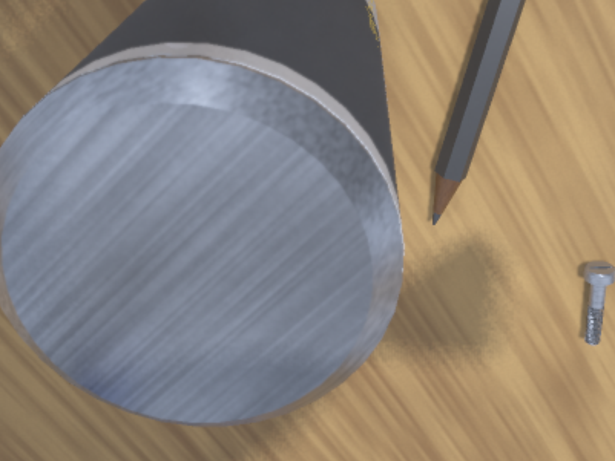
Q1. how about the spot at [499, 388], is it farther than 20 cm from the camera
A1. Yes

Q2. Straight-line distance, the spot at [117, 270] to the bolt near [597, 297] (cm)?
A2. Roughly 18.3 cm in a straight line.

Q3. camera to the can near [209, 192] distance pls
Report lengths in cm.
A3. 9.9 cm.

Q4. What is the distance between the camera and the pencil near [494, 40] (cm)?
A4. Close to 21.4 cm.

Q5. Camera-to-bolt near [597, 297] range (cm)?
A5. Close to 24.8 cm.

